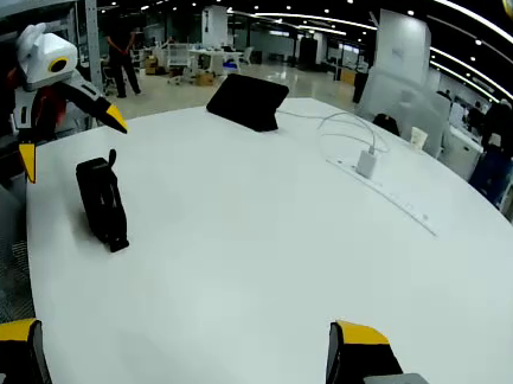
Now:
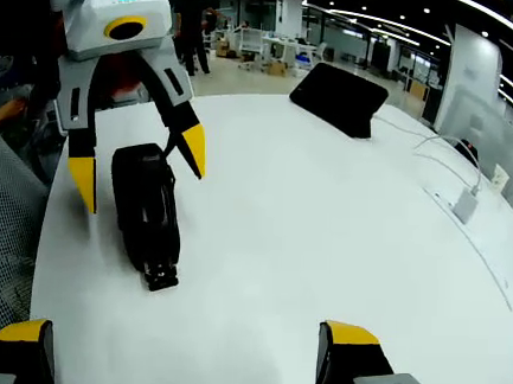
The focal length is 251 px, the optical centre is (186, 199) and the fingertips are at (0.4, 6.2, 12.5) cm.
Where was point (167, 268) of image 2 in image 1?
[120, 236]
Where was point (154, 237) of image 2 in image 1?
[108, 215]
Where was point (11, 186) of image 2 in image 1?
out of view
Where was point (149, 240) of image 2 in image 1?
[105, 217]
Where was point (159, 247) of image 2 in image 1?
[113, 220]
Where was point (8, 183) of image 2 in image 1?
out of view
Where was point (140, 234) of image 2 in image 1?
[100, 212]
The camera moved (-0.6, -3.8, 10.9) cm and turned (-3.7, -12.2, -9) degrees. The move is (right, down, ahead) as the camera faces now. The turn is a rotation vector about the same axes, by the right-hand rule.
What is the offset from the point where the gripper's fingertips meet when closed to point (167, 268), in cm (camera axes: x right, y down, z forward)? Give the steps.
In image 1: (120, 236)
Lens distortion: small
With the camera's turn undone = (120, 236) rotated by (3.7, 12.2, 9) degrees = (171, 212)
Parallax in y = 212 − 268 = -56 px
Pixels from centre = 212 − 199 = 13 px
Depth = (focal length × move down − pixels from centre × move ahead) / parallax = (251 × (-3.8) − 13 × 10.9) / (-56) = (-953.8 − 141.7) / (-56) = -1095.5 / (-56) = 19.6 cm
Right of the camera ≈ -1.5 cm
Down from the camera ≈ 5.6 cm
Offset = (right, down, depth) − fingertips = (-1.5, 5.6, 19.6) − (0.4, 6.2, 12.5) = (-1.9, -0.6, 7.1) cm
Is that point where the fingertips would close? no
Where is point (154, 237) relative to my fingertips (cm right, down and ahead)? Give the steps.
In image 1: (108, 215)
Lens distortion: small
With the camera's turn undone = (108, 215) rotated by (3.7, 12.2, 9) degrees = (163, 191)
Parallax in y = 191 − 237 = -46 px
Pixels from centre = 191 − 199 = -8 px
Depth = (focal length × move down − pixels from centre × move ahead) / parallax = (251 × (-3.8) − (-8) × 10.9) / (-46) = (-953.8 − (-87.2)) / (-46) = -866.6 / (-46) = 18.8 cm
Right of the camera = (x − centre x) × depth / focal length = (154 − 186) × 18.8 / 251 = -2.4 cm
Down from the camera = (y − centre y) × depth / focal length = (237 − 199) × 18.8 / 251 = 2.8 cm
Offset = (right, down, depth) − fingertips = (-2.4, 2.8, 18.8) − (0.4, 6.2, 12.5) = (-2.8, -3.4, 6.3) cm
Is that point where the fingertips would close? no
